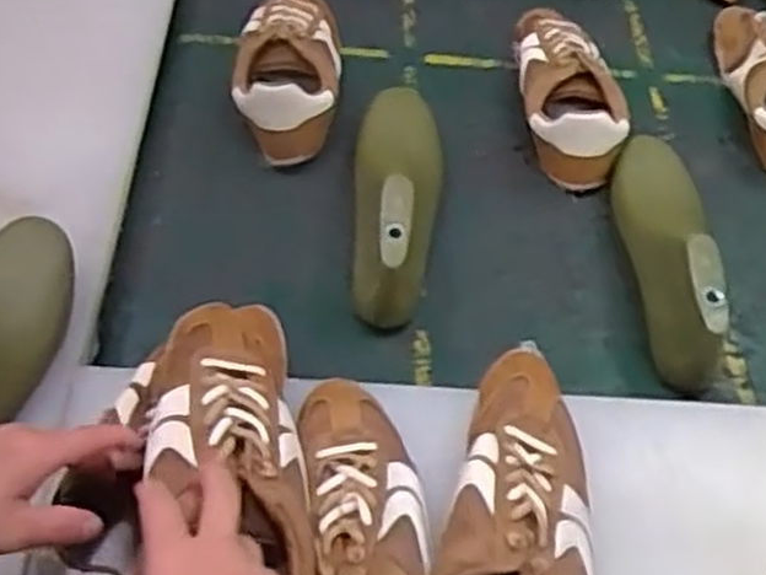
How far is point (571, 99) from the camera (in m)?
0.913
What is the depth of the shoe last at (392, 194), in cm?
83.3
